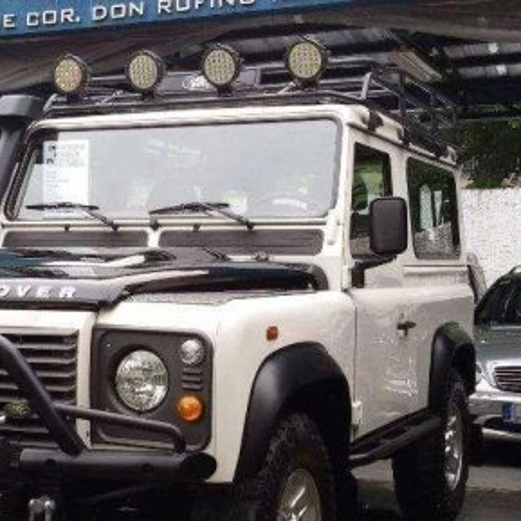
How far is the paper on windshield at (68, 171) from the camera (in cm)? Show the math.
Edges: (65, 140), (65, 202)
Real size ≈ 29.0 cm
Apparent size = 202 - 140 = 62 px
Focal length ≈ 1120 px
Distance from the camera = focal length × real size / apparent size = 1120 × 29.0 / 62 = 523.9 cm
